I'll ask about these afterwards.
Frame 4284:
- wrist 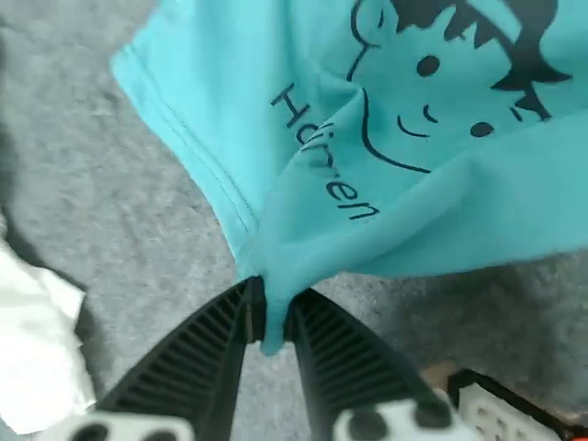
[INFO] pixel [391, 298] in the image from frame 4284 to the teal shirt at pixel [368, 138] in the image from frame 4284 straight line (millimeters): 86
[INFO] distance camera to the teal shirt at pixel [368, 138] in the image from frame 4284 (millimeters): 195
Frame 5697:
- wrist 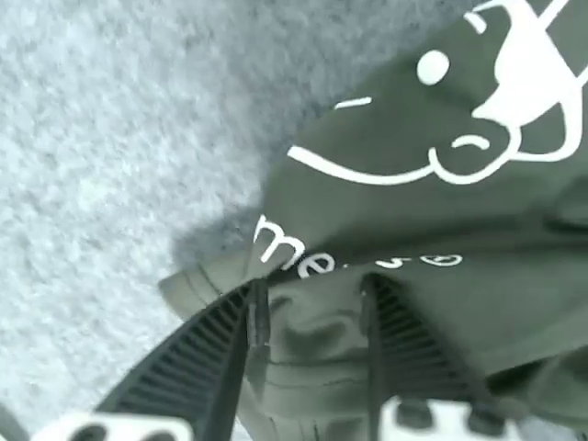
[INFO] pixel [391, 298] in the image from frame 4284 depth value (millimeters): 221
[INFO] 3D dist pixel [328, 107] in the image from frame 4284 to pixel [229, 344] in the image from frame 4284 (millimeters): 136
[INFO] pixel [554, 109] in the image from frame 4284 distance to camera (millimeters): 183
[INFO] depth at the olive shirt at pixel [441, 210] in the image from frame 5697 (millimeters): 140
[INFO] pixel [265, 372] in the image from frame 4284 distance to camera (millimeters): 236
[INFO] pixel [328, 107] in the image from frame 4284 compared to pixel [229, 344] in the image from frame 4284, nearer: pixel [229, 344] in the image from frame 4284
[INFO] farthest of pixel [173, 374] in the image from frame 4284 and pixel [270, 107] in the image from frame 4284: pixel [270, 107] in the image from frame 4284
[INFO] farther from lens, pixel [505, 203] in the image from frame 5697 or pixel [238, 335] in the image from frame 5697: pixel [505, 203] in the image from frame 5697
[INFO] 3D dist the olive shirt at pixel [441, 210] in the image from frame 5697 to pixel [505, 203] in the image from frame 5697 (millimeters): 21
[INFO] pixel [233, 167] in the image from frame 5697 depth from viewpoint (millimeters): 163
